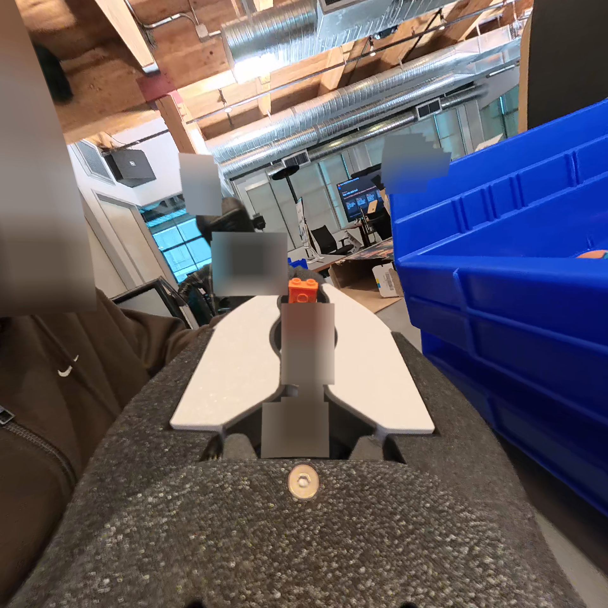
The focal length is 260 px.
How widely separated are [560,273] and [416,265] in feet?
0.27

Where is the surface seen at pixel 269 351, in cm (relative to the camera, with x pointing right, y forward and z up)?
(-1.2, 8.6, -1.6)

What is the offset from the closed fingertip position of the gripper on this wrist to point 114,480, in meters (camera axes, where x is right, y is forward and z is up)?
(-0.039, -0.092, -0.045)

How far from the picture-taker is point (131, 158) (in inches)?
148.15

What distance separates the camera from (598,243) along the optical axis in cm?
19.7

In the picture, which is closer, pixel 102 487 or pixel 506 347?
pixel 102 487

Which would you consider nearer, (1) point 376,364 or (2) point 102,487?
(2) point 102,487

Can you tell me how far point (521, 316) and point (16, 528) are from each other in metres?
0.33

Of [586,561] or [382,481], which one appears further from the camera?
[586,561]

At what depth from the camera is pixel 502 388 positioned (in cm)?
13.7

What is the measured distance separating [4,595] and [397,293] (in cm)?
52.3

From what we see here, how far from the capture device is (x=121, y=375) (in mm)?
321

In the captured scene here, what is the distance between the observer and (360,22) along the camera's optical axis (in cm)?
234.4

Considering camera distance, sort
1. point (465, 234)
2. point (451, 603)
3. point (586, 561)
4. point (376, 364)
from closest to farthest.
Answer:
point (451, 603), point (376, 364), point (586, 561), point (465, 234)

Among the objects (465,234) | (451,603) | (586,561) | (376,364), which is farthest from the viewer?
(465,234)

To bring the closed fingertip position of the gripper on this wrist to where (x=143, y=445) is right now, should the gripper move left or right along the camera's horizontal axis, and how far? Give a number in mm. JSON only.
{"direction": "left", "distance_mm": 37}

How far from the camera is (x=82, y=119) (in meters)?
2.64

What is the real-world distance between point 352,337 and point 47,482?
27.5 cm

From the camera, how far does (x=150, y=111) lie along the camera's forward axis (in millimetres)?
2866

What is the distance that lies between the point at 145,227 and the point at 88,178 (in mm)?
1056

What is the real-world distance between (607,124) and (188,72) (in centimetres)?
367.3

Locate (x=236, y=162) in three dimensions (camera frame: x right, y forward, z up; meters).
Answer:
(-1.331, 4.998, 2.771)

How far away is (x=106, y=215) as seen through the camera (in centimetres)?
305.6

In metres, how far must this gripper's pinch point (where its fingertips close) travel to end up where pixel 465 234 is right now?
0.13

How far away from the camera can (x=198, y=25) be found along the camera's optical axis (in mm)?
2512

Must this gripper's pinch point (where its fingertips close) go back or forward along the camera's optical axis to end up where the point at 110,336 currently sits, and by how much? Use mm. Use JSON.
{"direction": "forward", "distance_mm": 188}

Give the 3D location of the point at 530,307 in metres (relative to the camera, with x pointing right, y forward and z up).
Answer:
(0.086, 0.097, -0.001)
